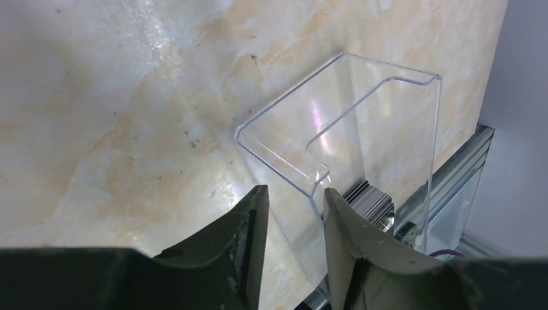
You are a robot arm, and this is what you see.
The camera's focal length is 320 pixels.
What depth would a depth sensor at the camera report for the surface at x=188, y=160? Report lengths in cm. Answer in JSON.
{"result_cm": 16.0}
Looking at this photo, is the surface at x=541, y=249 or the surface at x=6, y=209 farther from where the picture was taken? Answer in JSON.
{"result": "surface at x=541, y=249"}
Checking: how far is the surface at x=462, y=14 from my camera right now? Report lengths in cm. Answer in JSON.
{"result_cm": 26.8}
